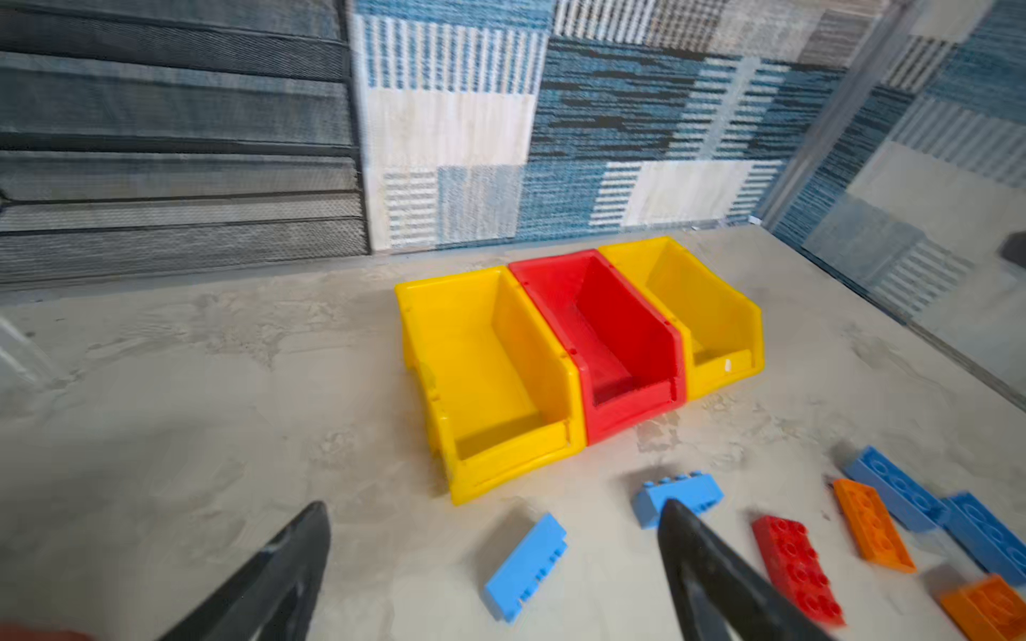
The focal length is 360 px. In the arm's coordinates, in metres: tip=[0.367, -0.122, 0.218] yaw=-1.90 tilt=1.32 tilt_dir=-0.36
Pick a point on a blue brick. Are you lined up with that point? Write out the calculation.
Blue brick: pixel (518, 577)
Where the gripper would land if it went straight down: below the image
Gap right in the image ≈ 0.038 m
Gap up in the image ≈ 0.029 m
Image right, in the arm's axes = (cos(yaw), sin(yaw)) = (cos(-1.90), sin(-1.90)) = (-0.323, -0.946)
Image up, in the arm's axes = (-sin(yaw), cos(yaw)) = (0.946, -0.323)
Move = gap right * image right + gap up * image up = 0.038 * (-0.323, -0.946) + 0.029 * (0.946, -0.323) = (0.015, -0.045) m
New position = tip + move = (0.367, -0.122) + (0.015, -0.045) = (0.382, -0.167) m
Distance to move = sqrt(0.015^2 + (-0.045)^2) = 0.047 m
Lined up (within 0.02 m)? 0.047 >= 0.02, so no
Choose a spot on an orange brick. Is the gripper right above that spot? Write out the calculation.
Orange brick: pixel (871, 524)
Where the gripper would land if it went straight down: below the image
Gap right in the image ≈ 0.352 m
Gap up in the image ≈ 0.080 m
Image right, in the arm's axes = (cos(yaw), sin(yaw)) = (cos(-1.90), sin(-1.90)) = (-0.323, -0.946)
Image up, in the arm's axes = (-sin(yaw), cos(yaw)) = (0.946, -0.323)
Move = gap right * image right + gap up * image up = 0.352 * (-0.323, -0.946) + 0.080 * (0.946, -0.323) = (-0.038, -0.359) m
New position = tip + move = (0.367, -0.122) + (-0.038, -0.359) = (0.329, -0.481) m
Distance to move = sqrt((-0.038)^2 + (-0.359)^2) = 0.361 m
Lined up (within 0.02 m)? 0.361 >= 0.02, so no
